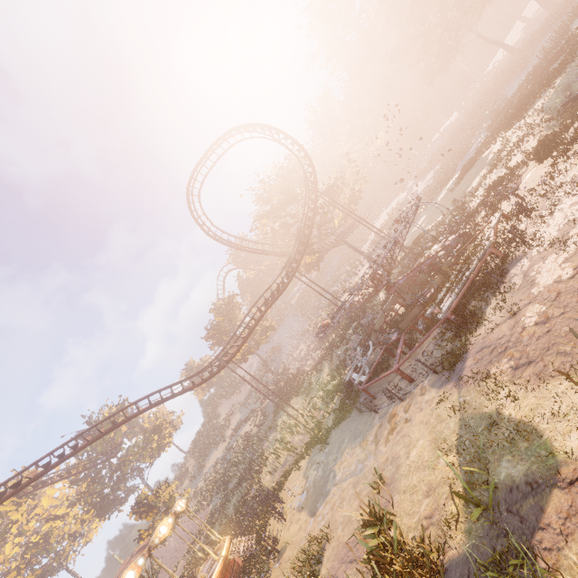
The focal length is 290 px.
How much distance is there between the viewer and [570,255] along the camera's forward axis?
788 centimetres

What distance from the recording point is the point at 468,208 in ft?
66.3

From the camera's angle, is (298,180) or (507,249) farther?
(298,180)

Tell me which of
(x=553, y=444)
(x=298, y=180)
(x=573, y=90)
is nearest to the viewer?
(x=553, y=444)

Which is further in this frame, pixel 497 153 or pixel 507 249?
pixel 497 153

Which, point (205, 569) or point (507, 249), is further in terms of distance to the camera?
point (205, 569)

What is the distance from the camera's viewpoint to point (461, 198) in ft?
82.5

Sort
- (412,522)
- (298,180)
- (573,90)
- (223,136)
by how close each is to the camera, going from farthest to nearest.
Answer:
(298,180)
(223,136)
(573,90)
(412,522)

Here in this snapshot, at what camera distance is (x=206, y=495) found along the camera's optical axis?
35.4 m

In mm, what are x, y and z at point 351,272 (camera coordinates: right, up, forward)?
(11110, 2957, 51156)

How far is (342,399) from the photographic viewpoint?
59.3ft

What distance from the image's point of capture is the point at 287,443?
81.8 feet

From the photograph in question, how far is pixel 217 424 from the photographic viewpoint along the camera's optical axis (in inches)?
2231

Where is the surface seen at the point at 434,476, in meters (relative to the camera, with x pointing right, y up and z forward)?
(3.70, -4.75, 7.32)

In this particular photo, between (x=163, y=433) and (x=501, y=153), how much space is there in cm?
5517

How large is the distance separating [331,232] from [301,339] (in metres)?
18.5

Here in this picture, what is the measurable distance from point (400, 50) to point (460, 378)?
2622 inches

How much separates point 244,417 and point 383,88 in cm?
6664

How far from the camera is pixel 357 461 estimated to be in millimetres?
11977

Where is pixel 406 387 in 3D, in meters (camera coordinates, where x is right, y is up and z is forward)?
(5.01, -4.21, 12.30)

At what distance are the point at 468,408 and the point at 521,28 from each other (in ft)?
366

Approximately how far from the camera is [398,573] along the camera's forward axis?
245 inches

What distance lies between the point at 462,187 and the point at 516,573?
94.1 feet
